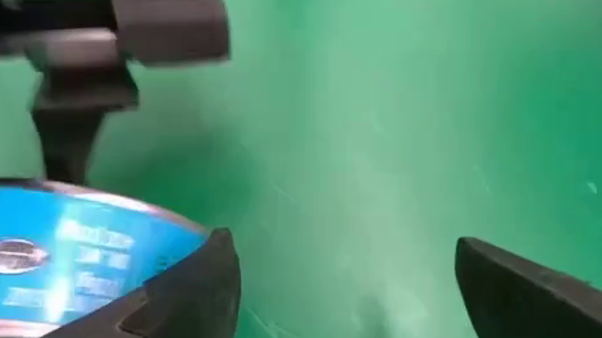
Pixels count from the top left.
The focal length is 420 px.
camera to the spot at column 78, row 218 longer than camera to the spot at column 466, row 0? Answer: no
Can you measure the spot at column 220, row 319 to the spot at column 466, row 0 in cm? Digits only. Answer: 22.0
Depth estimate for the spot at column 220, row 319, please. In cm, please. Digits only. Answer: 8.5
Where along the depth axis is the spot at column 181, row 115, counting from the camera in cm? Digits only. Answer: 19.5
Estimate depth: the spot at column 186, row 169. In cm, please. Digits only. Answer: 18.3
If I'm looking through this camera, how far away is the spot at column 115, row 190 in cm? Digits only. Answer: 17.9
